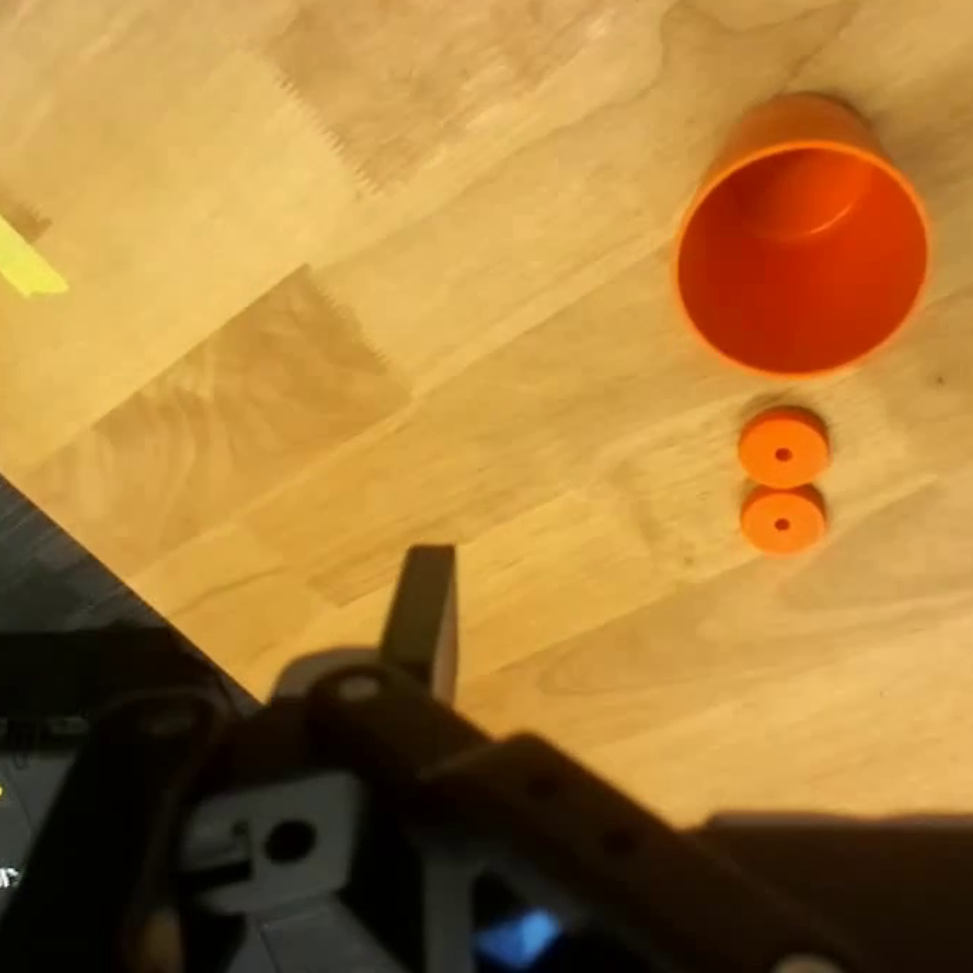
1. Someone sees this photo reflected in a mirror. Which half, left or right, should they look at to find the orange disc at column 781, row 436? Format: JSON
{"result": "left"}
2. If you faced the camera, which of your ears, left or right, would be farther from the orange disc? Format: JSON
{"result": "right"}
